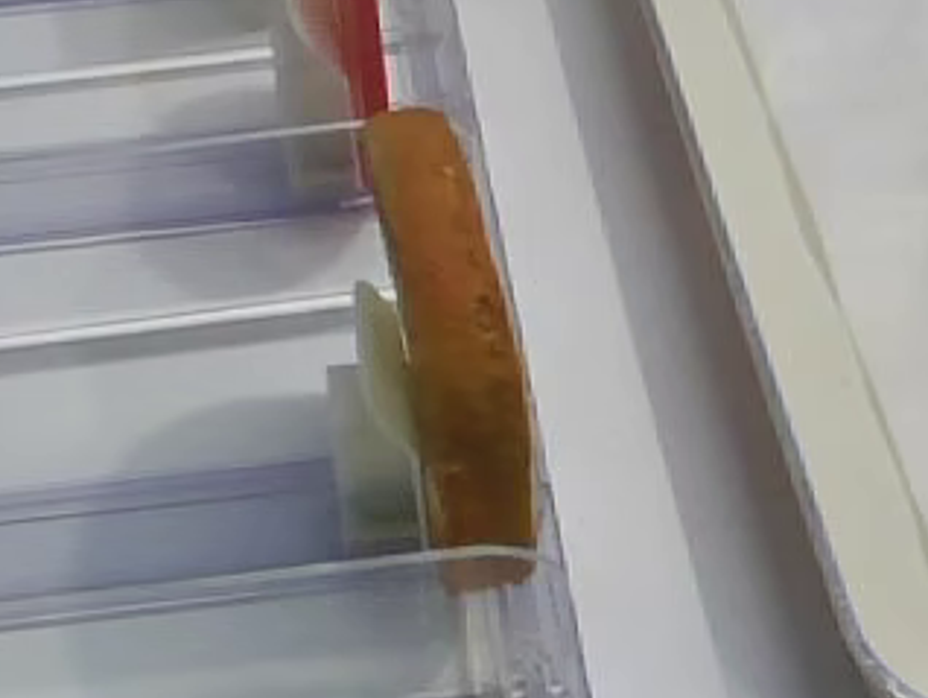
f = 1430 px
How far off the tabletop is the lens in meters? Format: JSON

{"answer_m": 0.278}

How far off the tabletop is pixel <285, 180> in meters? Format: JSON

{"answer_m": 0.000}

